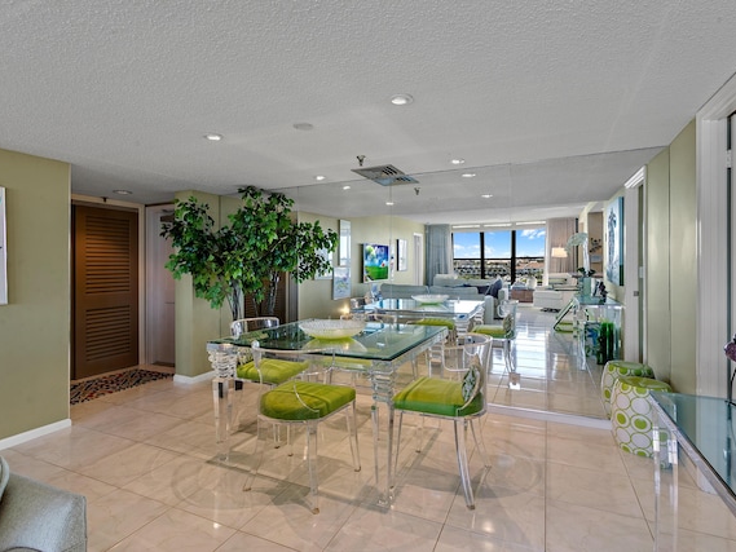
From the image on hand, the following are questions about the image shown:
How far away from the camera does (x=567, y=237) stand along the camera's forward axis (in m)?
5.65

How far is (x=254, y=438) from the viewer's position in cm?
307

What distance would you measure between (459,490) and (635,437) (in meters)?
1.35

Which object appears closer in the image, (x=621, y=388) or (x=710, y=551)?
(x=710, y=551)

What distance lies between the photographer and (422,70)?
5.83 feet

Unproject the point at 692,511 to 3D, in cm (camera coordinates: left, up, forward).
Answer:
(-174, -126, 216)

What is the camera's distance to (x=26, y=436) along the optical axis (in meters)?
3.02

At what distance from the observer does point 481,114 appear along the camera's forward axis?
233 cm

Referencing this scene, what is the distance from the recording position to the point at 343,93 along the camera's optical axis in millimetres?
2021

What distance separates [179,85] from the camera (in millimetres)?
1917

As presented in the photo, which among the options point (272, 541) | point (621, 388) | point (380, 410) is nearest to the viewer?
point (272, 541)

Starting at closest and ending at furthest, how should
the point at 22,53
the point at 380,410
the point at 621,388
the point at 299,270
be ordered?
the point at 22,53 → the point at 621,388 → the point at 380,410 → the point at 299,270

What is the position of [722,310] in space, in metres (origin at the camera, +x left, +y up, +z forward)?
(-1.92, -0.19, 2.20)

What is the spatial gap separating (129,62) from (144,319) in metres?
4.45

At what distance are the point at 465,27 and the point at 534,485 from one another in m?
2.42

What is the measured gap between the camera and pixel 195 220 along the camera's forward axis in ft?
14.1

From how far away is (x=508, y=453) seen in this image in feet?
9.20

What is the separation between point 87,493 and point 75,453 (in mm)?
691

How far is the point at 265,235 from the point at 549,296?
508 cm

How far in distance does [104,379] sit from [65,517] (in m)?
4.34

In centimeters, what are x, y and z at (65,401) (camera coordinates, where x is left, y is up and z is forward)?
(254, -105, 329)

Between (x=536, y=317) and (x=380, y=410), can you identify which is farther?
(x=536, y=317)

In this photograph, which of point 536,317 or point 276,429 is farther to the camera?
point 536,317
